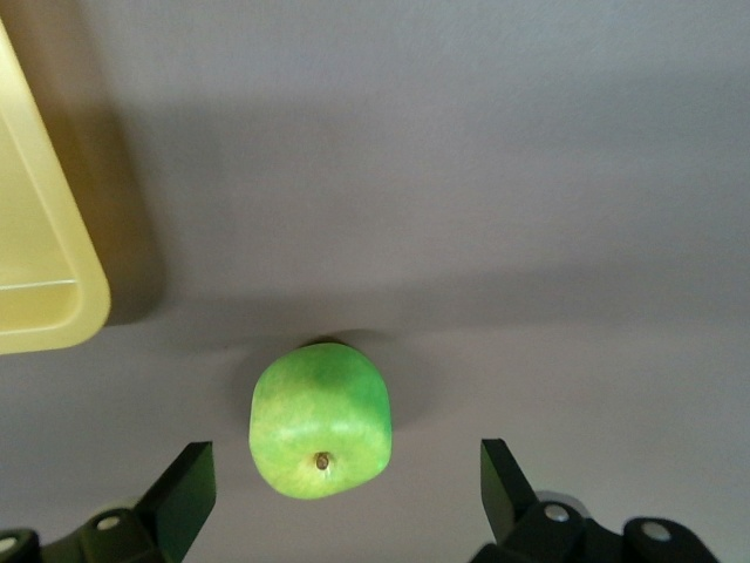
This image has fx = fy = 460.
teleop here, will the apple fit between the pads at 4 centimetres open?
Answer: no
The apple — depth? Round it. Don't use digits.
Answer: twenty-two centimetres
